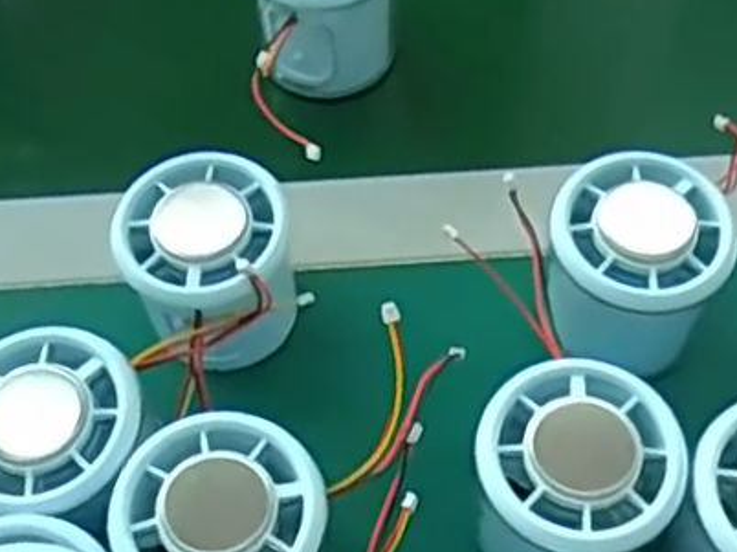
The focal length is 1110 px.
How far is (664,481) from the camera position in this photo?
304mm

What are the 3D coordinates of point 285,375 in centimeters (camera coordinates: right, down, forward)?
(-2.9, 3.5, 39.0)

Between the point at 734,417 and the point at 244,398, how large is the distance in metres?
0.161

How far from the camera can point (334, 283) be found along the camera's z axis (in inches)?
15.70

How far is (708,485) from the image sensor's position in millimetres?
304

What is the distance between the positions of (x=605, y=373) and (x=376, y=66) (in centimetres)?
18.8

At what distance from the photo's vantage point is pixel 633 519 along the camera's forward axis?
0.297 m

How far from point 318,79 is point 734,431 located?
0.725 ft

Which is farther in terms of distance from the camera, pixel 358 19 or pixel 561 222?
pixel 358 19

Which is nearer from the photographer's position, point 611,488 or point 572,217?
point 611,488

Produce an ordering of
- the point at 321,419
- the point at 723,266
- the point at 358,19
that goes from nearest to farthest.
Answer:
the point at 723,266 → the point at 321,419 → the point at 358,19

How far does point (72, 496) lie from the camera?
0.307 m

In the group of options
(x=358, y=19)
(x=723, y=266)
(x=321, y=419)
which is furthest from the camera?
(x=358, y=19)

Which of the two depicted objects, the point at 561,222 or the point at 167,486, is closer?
the point at 167,486

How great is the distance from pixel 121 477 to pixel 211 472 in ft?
0.082

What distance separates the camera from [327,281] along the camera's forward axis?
0.399 m

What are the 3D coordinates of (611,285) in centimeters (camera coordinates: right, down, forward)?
(7.4, 0.3, 33.9)

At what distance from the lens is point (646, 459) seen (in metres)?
0.307

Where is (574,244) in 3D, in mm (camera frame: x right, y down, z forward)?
(64, -10, 345)

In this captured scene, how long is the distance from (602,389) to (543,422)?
0.021m

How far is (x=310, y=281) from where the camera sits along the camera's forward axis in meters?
0.398

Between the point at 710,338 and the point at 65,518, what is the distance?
0.748ft

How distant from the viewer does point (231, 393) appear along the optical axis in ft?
1.252
